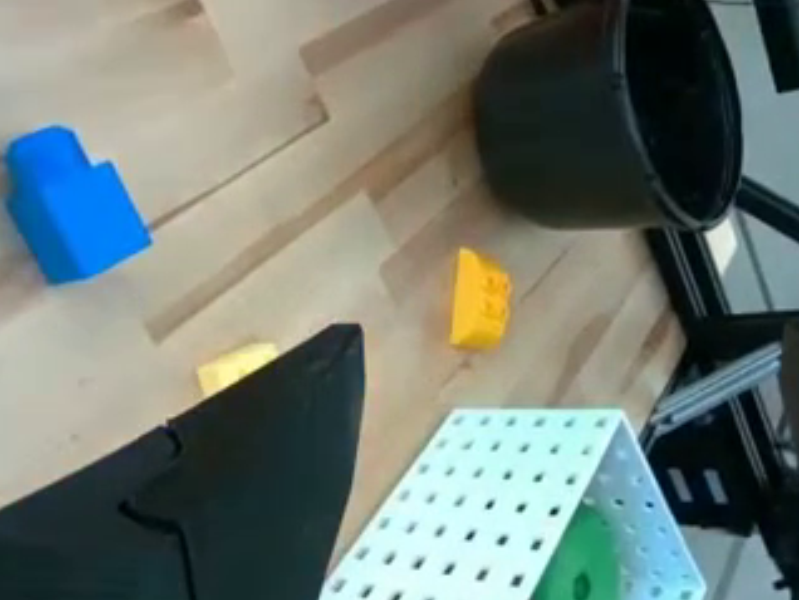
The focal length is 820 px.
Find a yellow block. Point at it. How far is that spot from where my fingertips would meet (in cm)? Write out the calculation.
Where the fingertips would meet: at (582, 353), depth: about 11.0 cm
Yellow block: at (481, 307), depth: about 51.7 cm
Ahead = object depth - fingertip depth = 51.7 - 11.0 = 40.7 cm
Right of the fingertips: about -2.7 cm
Down from the fingertips: about 4.2 cm
Total distance = sqrt(ahead^2 + right^2 + down^2) = sqrt(40.7^2 + (-2.7)^2 + 4.2^2) = 41.0 cm
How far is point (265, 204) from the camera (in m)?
0.42
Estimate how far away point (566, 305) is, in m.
0.62
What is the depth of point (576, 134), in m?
0.49
